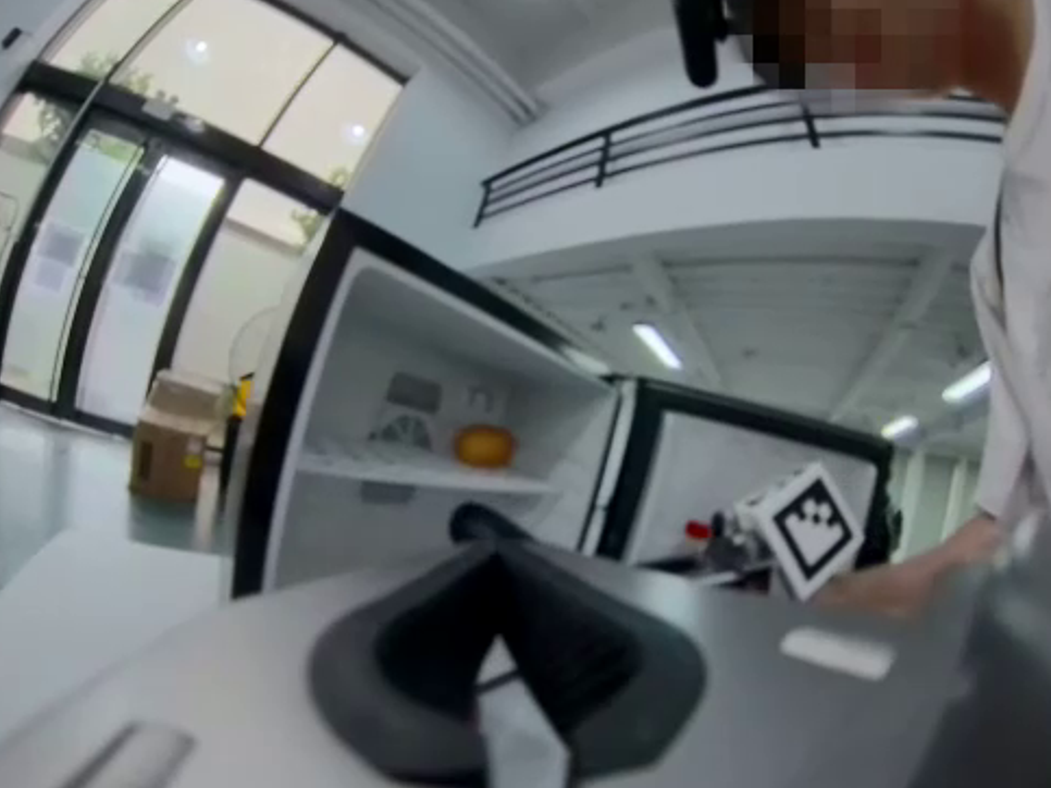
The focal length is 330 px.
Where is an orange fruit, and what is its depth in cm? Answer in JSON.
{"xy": [484, 445], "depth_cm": 44.1}
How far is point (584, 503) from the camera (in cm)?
42.0
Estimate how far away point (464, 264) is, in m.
3.035
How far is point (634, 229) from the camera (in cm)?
179.3
